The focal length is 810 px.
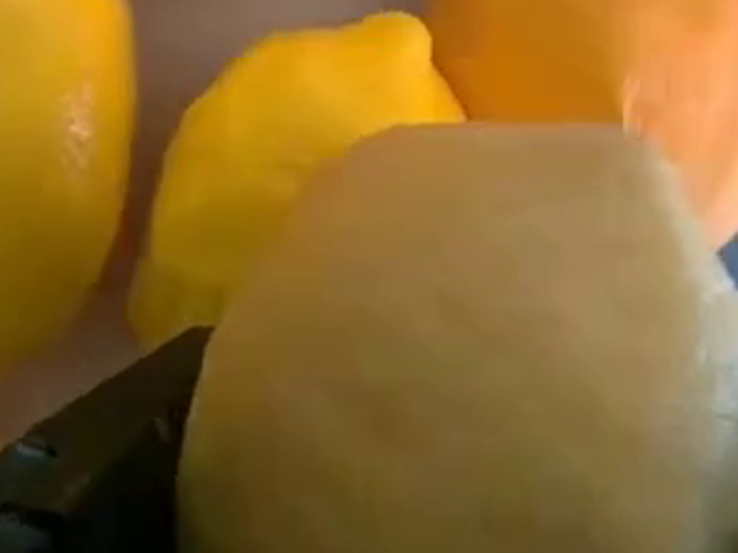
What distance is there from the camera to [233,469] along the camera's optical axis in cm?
7.4

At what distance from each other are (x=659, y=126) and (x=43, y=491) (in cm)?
10.5

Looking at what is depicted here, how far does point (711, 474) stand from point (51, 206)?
8.1cm

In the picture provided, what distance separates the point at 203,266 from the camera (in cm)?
11.4

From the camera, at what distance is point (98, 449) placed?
72 millimetres

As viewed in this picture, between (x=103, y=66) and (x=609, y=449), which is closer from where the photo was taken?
(x=609, y=449)

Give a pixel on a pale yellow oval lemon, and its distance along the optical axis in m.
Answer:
(476, 406), 0.067 m

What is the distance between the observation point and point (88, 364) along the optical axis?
0.139 metres

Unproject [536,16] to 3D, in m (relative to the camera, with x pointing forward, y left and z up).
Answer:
(0.124, -0.026, 0.040)

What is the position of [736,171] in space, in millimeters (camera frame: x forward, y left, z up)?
(143, -65, 19)

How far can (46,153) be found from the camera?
0.327 feet

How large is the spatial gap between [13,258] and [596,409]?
7.4 cm

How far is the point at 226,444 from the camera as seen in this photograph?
75 mm

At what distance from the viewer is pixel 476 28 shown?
0.419ft

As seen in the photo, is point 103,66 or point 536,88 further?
point 536,88

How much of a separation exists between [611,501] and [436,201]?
1.16 inches

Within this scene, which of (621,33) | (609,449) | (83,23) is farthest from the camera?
(621,33)

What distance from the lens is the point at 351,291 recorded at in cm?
7.3
